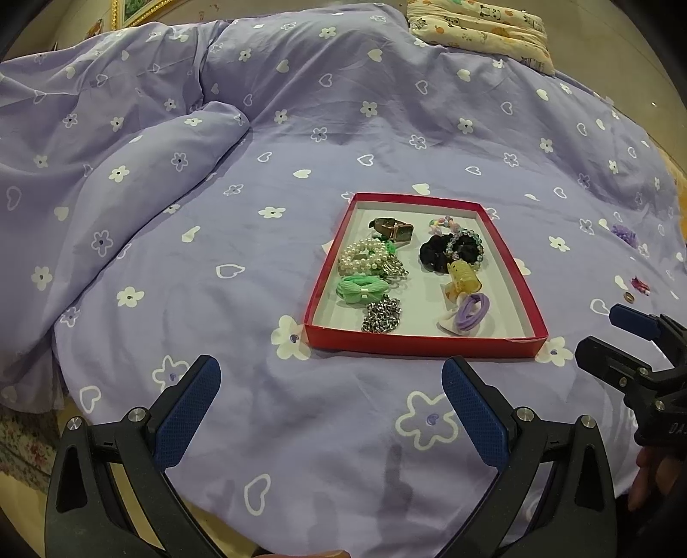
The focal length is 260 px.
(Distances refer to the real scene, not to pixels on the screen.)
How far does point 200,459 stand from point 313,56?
785 mm

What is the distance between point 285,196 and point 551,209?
1.739 feet

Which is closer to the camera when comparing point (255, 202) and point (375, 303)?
point (375, 303)

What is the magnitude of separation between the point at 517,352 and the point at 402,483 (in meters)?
0.14

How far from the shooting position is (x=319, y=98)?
1.791ft

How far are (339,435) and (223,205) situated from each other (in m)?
0.43

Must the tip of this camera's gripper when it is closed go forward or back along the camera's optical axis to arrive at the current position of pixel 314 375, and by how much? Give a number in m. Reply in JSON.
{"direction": "forward", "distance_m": 0.065}

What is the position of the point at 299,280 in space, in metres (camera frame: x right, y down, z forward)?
(-0.035, -0.003, 0.290)

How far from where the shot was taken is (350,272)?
28.6cm

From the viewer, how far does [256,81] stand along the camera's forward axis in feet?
1.83

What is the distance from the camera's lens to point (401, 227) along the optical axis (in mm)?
327

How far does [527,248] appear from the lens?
313mm

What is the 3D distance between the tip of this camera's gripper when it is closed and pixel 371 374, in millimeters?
70

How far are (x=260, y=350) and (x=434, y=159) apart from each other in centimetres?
52.7

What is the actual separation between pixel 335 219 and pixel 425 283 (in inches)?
7.02

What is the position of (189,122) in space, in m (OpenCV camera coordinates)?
(-0.343, -0.387, 0.488)

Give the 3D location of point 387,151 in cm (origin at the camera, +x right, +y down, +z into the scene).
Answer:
(12.4, -29.0, 52.7)

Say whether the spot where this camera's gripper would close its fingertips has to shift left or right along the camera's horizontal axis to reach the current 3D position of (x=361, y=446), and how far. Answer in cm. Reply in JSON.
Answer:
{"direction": "right", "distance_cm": 2.0}

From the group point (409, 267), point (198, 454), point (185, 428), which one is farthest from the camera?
point (409, 267)

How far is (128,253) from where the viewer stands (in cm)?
34.7

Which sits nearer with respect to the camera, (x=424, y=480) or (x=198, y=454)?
(x=424, y=480)

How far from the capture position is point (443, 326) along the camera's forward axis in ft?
0.73

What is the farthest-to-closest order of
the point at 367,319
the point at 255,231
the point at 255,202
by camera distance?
the point at 255,202, the point at 255,231, the point at 367,319

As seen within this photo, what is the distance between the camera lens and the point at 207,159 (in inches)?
20.86

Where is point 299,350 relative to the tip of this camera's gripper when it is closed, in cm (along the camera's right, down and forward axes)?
(-2.6, 2.2, 8.8)

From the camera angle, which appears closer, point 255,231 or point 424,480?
point 424,480

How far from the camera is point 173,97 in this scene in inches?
22.17
